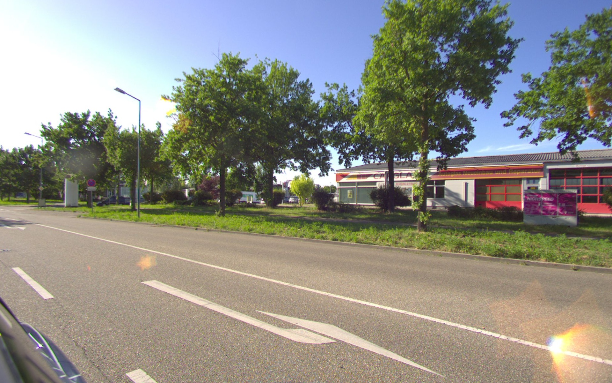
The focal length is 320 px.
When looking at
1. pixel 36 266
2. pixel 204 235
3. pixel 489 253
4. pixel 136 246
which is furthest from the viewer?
pixel 204 235

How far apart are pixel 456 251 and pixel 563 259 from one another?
2.42m

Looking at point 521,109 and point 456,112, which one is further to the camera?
point 521,109

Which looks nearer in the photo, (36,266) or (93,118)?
(36,266)

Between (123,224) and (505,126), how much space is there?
76.6 ft

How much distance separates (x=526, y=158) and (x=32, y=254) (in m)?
33.0

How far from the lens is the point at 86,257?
817cm

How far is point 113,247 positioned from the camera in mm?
9859

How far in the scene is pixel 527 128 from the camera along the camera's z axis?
644 inches

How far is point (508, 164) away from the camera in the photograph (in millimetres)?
26871

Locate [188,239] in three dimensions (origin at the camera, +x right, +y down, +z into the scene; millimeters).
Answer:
(-4416, 1859, 12419)

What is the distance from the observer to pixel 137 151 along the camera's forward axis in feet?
87.4

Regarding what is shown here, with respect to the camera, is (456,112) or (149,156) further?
(149,156)

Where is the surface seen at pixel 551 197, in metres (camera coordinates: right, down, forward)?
(11.68, 0.30, 14.84)

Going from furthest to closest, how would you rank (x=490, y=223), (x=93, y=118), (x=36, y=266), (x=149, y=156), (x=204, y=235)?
(x=93, y=118) > (x=149, y=156) > (x=490, y=223) > (x=204, y=235) > (x=36, y=266)

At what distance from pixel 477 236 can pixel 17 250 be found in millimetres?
13762

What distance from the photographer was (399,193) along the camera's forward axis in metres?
22.1

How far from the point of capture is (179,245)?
10.7 metres

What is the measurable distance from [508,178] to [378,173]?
38.6ft

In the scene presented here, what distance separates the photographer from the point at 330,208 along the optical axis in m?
27.5

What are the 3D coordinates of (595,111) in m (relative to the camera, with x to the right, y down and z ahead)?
(15.21, -3.93, 16.42)

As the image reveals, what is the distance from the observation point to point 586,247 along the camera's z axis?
8150mm

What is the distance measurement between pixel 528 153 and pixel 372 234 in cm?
2916
